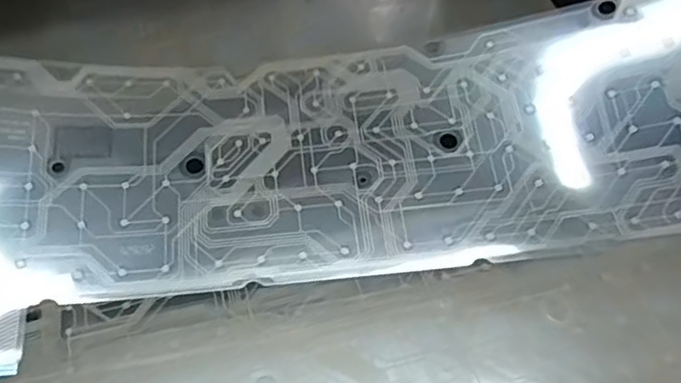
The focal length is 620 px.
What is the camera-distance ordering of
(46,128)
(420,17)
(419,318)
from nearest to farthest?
(419,318) < (46,128) < (420,17)

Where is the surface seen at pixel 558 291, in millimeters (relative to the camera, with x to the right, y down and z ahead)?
(94, 43, 276)

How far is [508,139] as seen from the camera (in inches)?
12.06

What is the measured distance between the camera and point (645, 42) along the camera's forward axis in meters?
0.30

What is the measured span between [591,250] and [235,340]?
0.16 metres

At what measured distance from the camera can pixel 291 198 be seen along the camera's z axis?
293 mm

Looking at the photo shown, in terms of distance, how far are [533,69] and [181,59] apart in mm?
229

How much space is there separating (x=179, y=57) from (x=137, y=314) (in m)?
0.21

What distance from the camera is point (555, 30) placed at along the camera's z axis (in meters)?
0.31

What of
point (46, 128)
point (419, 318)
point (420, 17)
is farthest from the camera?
point (420, 17)

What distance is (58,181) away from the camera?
0.935ft

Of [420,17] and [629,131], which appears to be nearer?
[629,131]

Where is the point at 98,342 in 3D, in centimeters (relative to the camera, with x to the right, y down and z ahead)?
(-10.2, 6.3, 25.8)

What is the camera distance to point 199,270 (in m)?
0.28

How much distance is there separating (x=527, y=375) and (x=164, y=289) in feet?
0.51

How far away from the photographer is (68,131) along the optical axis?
29.5 cm

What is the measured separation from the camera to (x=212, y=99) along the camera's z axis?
1.036 feet

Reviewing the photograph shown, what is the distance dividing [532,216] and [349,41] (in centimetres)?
19.4

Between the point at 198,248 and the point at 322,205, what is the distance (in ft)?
0.20

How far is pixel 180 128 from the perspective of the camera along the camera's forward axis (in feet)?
1.01

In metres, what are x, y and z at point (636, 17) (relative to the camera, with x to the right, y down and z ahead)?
(0.142, -0.085, 0.305)

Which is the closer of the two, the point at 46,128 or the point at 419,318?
the point at 419,318

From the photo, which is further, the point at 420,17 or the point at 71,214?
the point at 420,17
